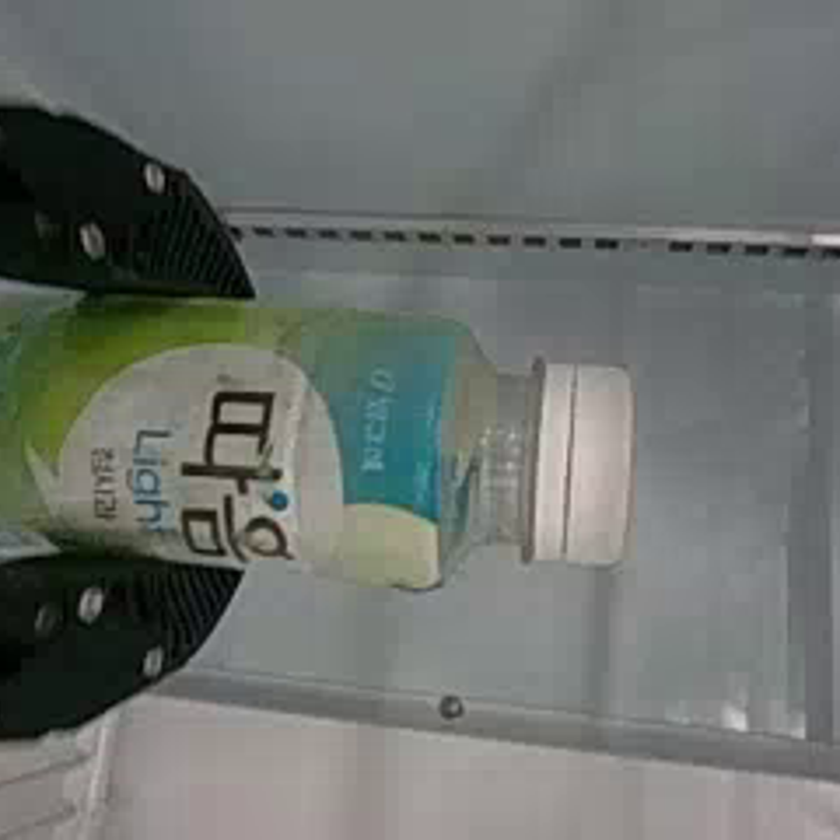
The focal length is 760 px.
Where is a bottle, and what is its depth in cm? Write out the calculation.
Position in the image: (222, 432)
Edges: (239, 566), (253, 307)
Apparent span = √((253 − 239)² + (566 − 307)²) = 259 px
Real span ≈ 5.0 cm
Depth = focal length × real span / apparent span = 760 × 5.0 / 259 = 14.7 cm
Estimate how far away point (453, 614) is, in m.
0.306
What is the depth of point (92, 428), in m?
0.137
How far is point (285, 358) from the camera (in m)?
0.139
